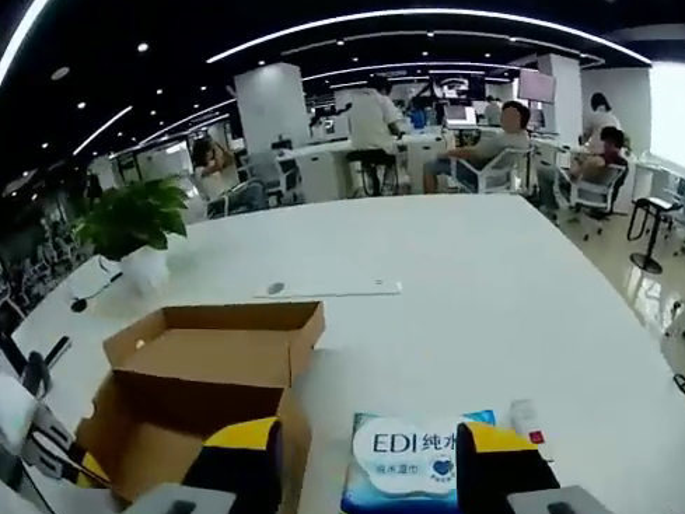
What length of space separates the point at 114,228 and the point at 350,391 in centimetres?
68.3

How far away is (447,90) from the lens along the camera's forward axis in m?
2.762

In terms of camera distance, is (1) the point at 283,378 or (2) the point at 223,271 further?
(2) the point at 223,271

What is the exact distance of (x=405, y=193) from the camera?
3.031m

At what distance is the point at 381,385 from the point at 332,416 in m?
0.073

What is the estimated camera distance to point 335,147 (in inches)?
126.30

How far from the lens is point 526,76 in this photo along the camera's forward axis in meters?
2.336

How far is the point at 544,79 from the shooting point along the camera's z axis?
2.293m

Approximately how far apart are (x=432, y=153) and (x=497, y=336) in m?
2.803

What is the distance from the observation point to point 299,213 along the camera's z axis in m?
1.033

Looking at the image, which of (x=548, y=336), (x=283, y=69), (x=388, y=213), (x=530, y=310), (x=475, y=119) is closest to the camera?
(x=548, y=336)

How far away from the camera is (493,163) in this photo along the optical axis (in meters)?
2.035

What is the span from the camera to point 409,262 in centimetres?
60.2

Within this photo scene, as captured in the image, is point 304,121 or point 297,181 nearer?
point 297,181

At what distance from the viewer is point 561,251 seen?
0.554 metres

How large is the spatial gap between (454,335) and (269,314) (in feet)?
0.876

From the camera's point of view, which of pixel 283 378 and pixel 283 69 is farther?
pixel 283 69

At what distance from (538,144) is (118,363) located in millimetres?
3891

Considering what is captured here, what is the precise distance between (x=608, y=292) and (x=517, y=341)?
0.274m

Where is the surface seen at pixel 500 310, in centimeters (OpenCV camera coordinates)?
(25.4, 8.1, 42.2)

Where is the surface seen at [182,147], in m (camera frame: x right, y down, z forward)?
(-3.301, -2.350, 5.205)

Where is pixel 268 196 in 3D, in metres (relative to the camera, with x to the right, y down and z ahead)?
(-0.838, -0.693, 3.240)

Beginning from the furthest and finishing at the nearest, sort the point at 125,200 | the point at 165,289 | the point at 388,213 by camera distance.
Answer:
the point at 388,213 → the point at 165,289 → the point at 125,200
